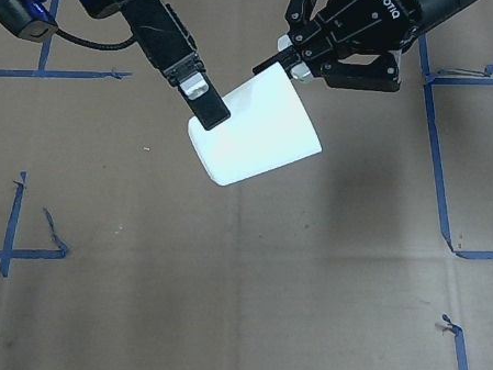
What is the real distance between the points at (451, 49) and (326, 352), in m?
0.433
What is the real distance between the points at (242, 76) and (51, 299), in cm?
35.3
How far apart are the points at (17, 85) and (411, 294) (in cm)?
53.9
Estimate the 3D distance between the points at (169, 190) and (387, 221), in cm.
25.4
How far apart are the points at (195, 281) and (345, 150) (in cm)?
23.8
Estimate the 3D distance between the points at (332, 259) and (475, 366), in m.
0.189
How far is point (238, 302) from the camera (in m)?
0.827
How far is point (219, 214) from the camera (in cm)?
87.2
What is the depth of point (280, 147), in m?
0.568
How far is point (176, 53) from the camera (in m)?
0.510
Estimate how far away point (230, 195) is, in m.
0.888
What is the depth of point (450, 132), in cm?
94.5
